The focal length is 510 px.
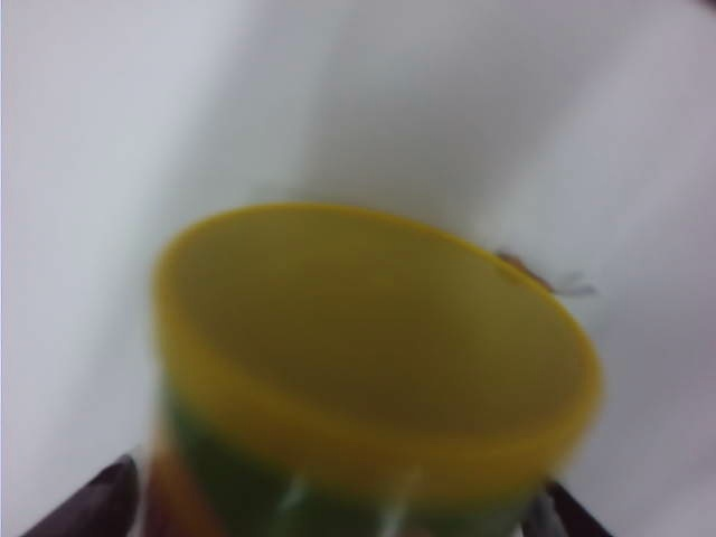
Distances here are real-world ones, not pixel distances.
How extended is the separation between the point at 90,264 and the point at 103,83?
54 millimetres

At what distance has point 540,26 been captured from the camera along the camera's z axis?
0.11 meters

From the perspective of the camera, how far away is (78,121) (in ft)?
0.45

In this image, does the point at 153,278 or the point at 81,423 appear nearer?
the point at 153,278

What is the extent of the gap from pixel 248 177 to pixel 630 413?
0.12m

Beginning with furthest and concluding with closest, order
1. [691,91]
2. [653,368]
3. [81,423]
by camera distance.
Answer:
[81,423] → [653,368] → [691,91]

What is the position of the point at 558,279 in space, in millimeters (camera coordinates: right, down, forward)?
(47, 3, 123)

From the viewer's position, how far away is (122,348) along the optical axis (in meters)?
0.16

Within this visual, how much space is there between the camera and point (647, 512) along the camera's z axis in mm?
140

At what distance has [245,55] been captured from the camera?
12.2 cm

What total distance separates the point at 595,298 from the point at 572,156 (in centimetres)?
3.5

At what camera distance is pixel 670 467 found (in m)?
0.13

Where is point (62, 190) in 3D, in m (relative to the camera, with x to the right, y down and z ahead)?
(-0.087, -0.022, 0.147)

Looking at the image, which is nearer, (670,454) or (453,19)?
(453,19)

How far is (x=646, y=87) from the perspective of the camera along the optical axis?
10.5cm

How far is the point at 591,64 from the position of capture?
10.6 cm

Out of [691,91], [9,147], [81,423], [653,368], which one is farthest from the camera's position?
[81,423]

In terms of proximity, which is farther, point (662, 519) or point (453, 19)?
point (662, 519)

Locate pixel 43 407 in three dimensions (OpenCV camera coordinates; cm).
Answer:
(-11.5, 5.0, 18.2)

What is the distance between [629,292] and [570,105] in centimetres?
4.6

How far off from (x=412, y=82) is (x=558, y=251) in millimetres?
52

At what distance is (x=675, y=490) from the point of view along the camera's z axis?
0.14 m

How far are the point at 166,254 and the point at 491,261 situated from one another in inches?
3.54
